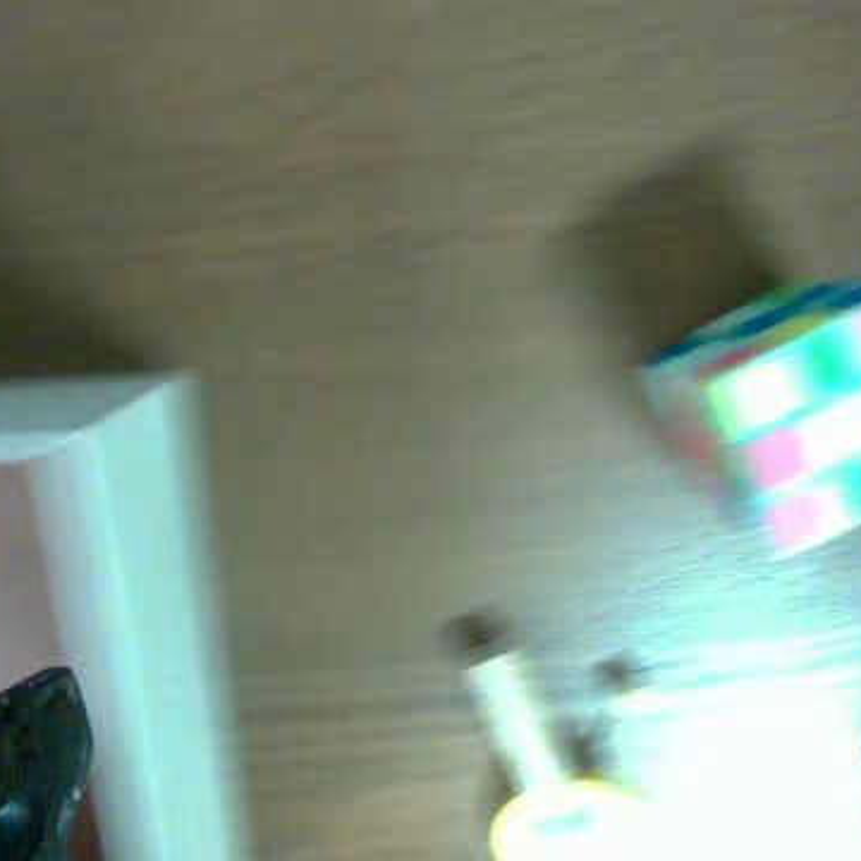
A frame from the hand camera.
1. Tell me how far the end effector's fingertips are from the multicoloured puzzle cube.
14.7 cm.
